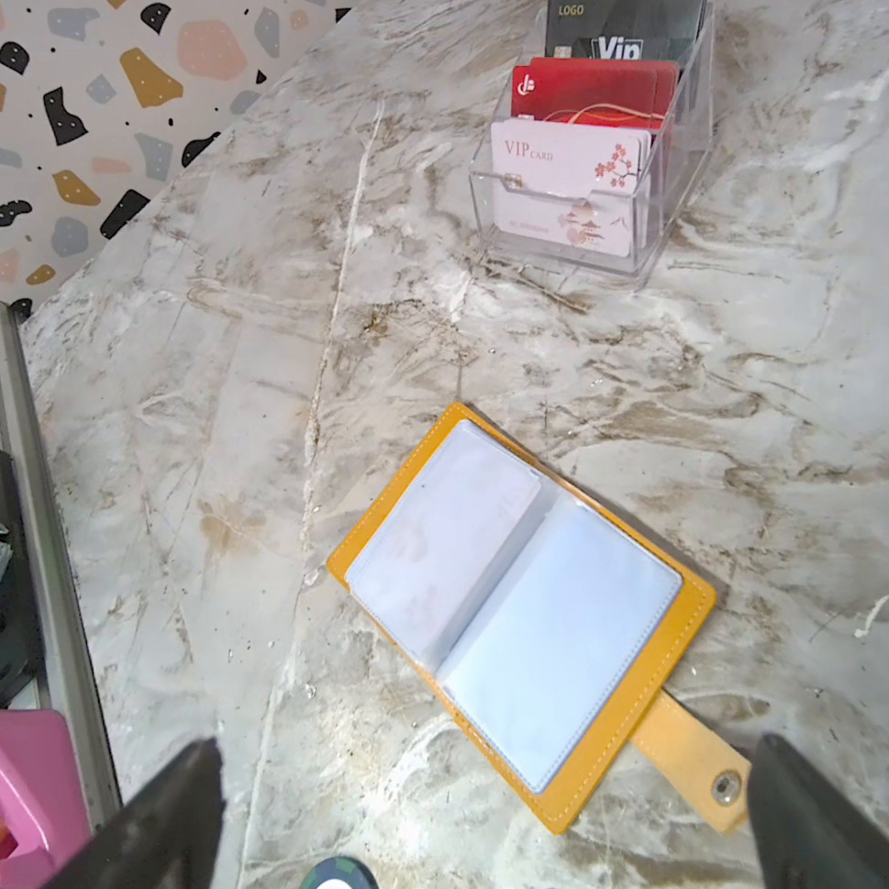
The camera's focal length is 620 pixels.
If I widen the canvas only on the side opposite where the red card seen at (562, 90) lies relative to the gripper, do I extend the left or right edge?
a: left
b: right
a

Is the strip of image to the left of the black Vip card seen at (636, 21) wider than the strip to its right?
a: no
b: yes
b

